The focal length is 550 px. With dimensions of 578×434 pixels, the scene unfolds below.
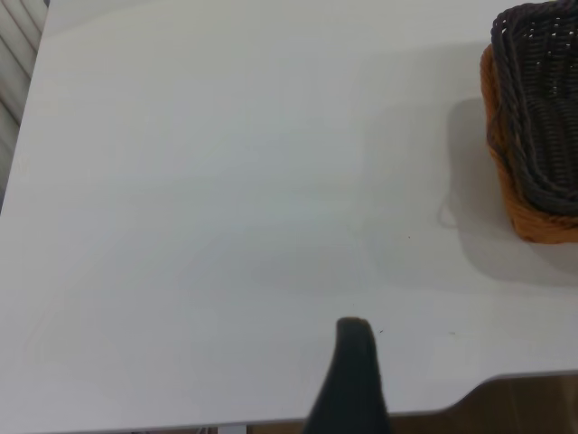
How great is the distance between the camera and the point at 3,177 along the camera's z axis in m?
0.63

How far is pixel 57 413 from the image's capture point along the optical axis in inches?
17.01

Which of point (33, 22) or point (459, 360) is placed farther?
point (33, 22)

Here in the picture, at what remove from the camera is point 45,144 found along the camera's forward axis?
1.853 ft

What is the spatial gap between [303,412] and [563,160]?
29.6 cm

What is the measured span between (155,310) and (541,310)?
0.31 metres

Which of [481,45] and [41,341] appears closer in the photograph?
[41,341]

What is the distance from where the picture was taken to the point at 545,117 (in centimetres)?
49.2

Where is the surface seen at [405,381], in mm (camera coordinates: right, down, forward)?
(82, 118, 416)

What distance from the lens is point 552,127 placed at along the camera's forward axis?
485 millimetres

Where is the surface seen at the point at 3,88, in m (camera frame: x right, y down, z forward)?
(-0.336, -0.156, 0.642)

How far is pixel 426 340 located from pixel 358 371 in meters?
0.35

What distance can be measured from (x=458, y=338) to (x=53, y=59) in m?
0.52

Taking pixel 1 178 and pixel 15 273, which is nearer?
pixel 15 273

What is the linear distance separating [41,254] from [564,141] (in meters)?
0.47

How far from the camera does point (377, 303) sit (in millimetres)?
450

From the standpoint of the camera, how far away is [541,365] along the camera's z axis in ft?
1.35

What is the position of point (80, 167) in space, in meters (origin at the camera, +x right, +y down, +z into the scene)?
(-0.211, -0.055, 0.548)

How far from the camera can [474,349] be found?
424 millimetres

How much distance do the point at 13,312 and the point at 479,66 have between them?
0.51m

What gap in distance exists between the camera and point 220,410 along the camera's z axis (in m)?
0.42
